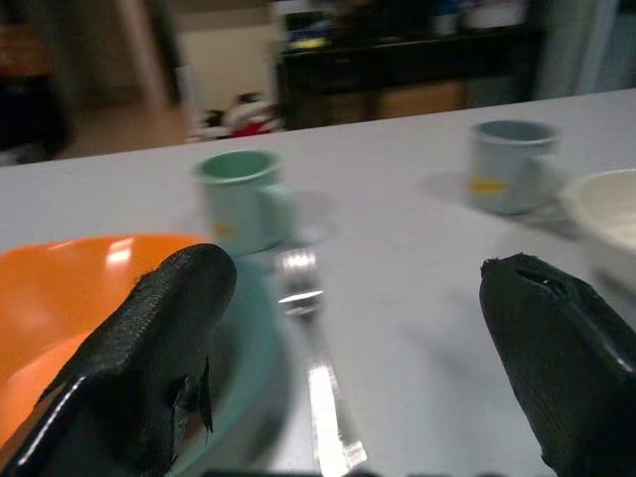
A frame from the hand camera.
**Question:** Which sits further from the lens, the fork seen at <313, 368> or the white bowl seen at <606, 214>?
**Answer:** white bowl

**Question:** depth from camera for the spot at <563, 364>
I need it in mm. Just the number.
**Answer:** 70

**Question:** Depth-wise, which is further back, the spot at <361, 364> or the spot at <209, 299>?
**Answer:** spot at <361, 364>

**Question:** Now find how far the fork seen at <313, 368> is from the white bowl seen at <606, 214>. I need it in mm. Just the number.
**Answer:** 258

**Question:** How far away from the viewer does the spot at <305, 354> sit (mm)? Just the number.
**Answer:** 266

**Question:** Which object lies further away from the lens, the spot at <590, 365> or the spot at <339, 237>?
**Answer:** spot at <339, 237>

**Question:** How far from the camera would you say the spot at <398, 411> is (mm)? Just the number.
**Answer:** 227

